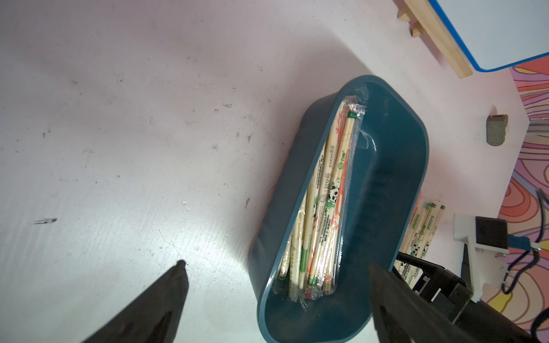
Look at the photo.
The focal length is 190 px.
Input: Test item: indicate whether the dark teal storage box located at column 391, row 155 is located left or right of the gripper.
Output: Right
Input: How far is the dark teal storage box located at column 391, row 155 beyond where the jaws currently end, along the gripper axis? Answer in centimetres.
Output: 18.2 cm
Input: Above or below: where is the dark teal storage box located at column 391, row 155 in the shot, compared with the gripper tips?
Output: Above
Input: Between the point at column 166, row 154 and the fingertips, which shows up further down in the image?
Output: The fingertips
